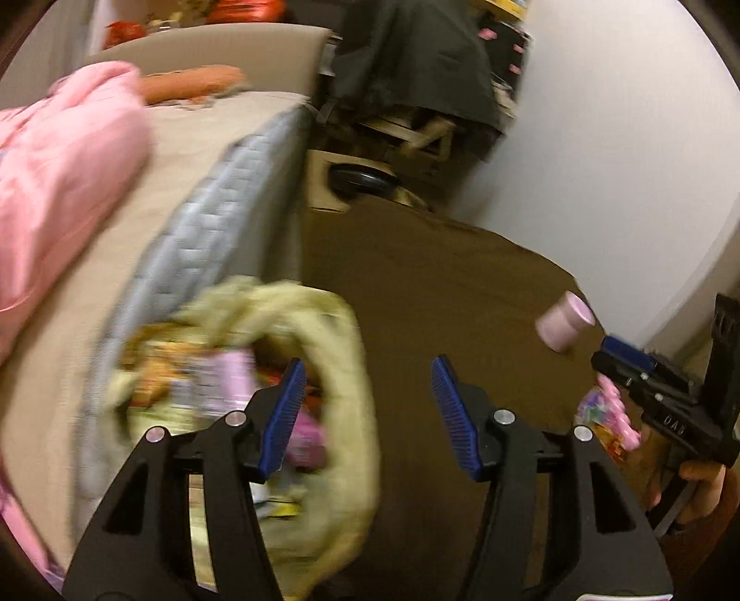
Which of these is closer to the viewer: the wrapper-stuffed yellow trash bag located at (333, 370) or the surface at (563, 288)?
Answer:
the wrapper-stuffed yellow trash bag located at (333, 370)
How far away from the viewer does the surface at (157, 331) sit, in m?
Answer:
0.190 m
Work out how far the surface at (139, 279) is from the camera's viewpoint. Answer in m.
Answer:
0.213 m
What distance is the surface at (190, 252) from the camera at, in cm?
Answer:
29.2 cm
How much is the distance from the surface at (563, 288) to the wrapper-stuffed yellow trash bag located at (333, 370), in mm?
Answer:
476 mm
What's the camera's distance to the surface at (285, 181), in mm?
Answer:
964 mm
